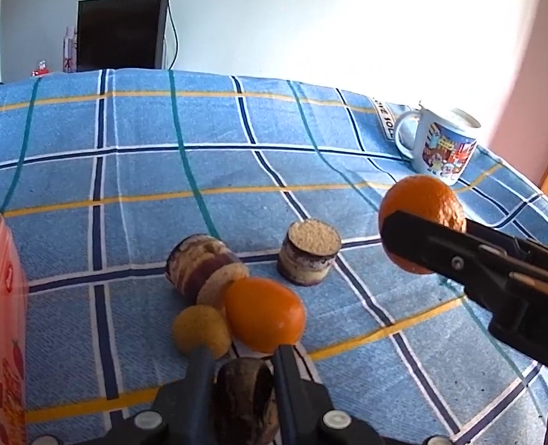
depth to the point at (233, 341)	153 mm
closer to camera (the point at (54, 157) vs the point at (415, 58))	the point at (54, 157)
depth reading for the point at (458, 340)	193 mm
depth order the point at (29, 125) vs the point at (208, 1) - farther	the point at (208, 1)
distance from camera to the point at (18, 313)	126 mm
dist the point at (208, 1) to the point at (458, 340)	1616 mm
